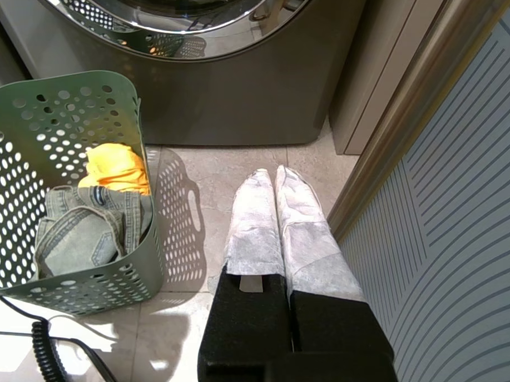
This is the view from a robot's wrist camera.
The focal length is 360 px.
what's the camera-frame offset from the laundry basket @ (40, 121) to the yellow-orange cloth @ (114, 166) (left/right, up/down, forward/back)? -> Right 0.13 meters, then down 0.09 meters, then forward 0.06 meters
Is the yellow-orange cloth @ (114, 166) too wide for fingers limited to a 0.27 meters opening? True or false? -> False
